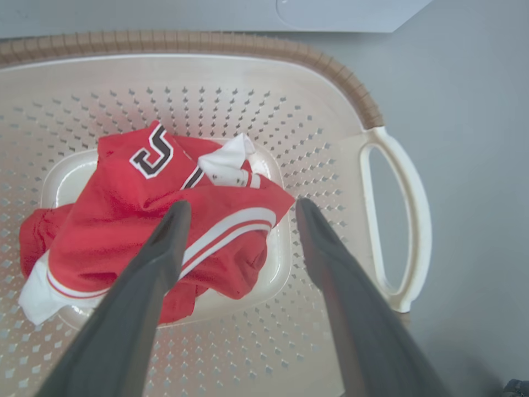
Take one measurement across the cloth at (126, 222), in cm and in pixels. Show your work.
Physical size ~ 21.6 cm
Endpoints: (23, 223), (278, 221)
Apparent size = sqrt((278 - 23)**2 + (223 - 221)**2) = 255 px
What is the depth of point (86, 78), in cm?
17.1
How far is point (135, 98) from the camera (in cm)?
20.1
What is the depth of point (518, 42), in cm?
38.4
